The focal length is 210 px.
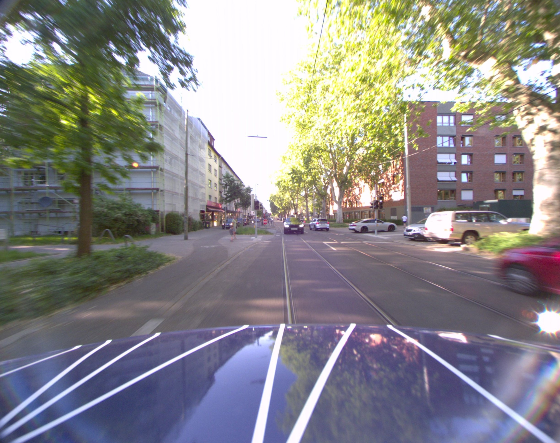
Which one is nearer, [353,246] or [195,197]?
[353,246]

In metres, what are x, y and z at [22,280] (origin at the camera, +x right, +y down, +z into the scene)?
(-5.57, 1.28, 4.59)

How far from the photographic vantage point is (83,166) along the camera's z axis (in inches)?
240

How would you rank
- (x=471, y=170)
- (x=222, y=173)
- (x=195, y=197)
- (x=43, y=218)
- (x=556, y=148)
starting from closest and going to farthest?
(x=556, y=148), (x=43, y=218), (x=195, y=197), (x=471, y=170), (x=222, y=173)

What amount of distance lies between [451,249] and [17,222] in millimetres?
33604

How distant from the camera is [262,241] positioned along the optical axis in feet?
50.8

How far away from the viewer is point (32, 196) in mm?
19154

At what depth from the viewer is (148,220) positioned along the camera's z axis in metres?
16.2

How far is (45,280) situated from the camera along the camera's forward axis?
4781mm

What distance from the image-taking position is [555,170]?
24.3 feet

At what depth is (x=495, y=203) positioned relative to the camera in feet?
73.4

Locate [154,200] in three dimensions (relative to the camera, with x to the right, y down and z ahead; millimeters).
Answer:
(-11353, -1889, 18969)

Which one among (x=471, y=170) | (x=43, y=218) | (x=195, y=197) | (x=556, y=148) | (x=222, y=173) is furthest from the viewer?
(x=222, y=173)

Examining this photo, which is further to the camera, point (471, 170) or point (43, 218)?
point (471, 170)

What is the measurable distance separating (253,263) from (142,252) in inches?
167

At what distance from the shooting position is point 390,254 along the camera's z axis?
9094mm

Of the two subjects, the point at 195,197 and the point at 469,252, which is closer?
the point at 469,252

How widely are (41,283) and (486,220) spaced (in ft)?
54.4

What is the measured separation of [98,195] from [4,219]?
2325cm

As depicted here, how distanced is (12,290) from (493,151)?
53.0m

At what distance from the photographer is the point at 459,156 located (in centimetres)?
3432

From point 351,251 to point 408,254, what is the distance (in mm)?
2380

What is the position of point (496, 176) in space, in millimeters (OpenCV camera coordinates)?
(36825, -7713, 34874)
